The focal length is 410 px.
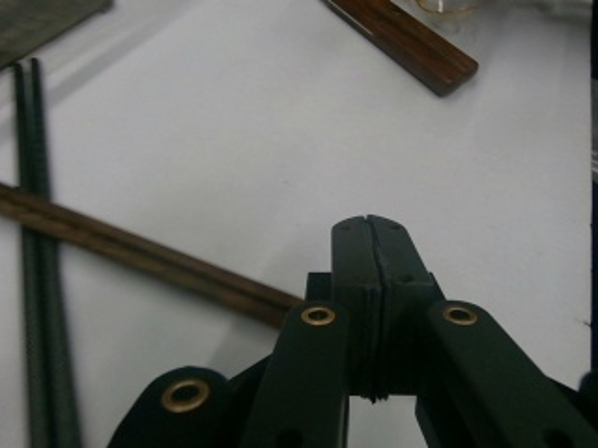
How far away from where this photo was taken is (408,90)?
0.216 m

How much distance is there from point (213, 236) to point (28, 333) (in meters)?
0.063

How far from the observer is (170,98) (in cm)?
19.2

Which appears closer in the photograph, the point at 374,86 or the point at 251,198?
the point at 251,198

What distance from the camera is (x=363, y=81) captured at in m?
0.216

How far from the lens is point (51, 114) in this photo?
0.179 m

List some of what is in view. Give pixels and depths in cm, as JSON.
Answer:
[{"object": "brown chopstick", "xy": [122, 254], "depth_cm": 14.5}]

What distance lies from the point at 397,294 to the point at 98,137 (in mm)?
153

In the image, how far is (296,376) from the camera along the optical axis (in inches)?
2.18

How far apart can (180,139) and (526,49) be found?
0.226 metres

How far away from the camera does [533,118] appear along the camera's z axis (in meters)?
0.216

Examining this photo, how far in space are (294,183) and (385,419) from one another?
96mm

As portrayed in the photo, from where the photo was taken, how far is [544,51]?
0.255 meters

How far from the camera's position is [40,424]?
0.374 ft

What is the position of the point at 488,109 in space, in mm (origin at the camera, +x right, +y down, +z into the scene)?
(104, -63, 216)

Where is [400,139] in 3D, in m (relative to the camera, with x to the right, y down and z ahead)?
(0.050, -0.042, 0.195)

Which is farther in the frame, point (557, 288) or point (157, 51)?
point (157, 51)
